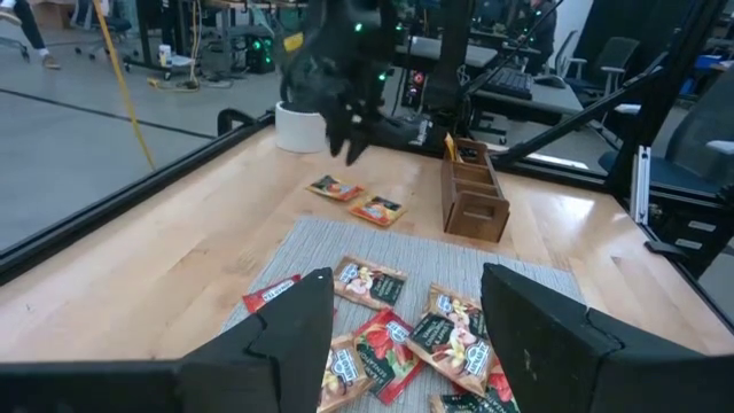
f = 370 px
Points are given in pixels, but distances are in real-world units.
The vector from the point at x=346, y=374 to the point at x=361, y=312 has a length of 7.7 centimetres.
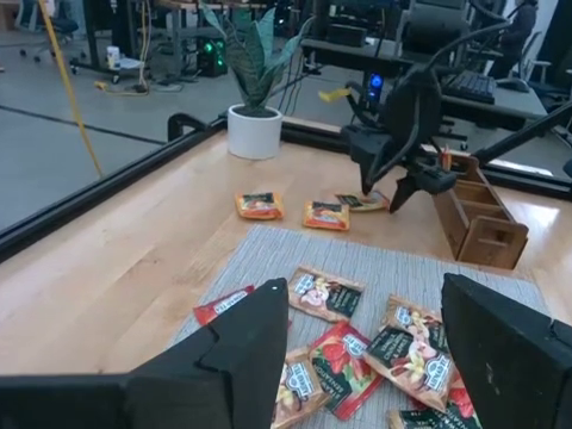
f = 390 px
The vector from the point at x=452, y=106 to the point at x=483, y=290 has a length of 120.6 centimetres.
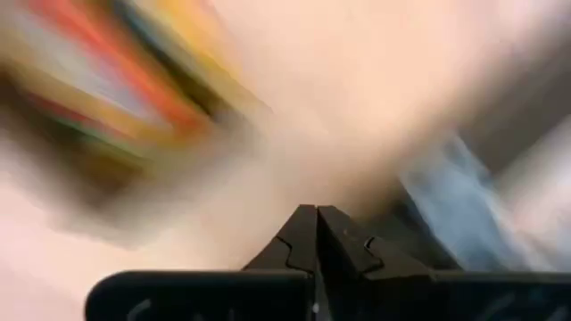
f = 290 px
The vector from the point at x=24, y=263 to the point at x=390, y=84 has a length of 24.6 centimetres.
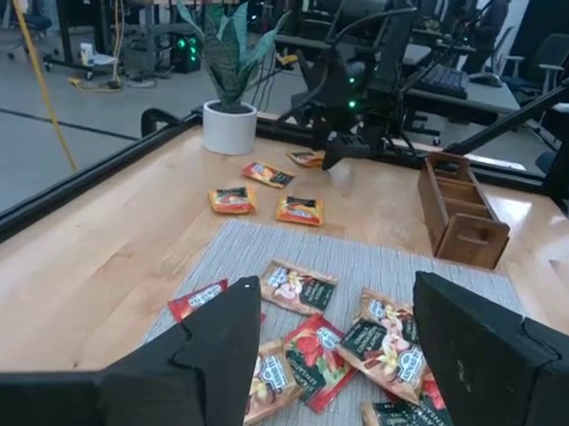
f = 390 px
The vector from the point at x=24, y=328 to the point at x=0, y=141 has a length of 284.8 centimetres.
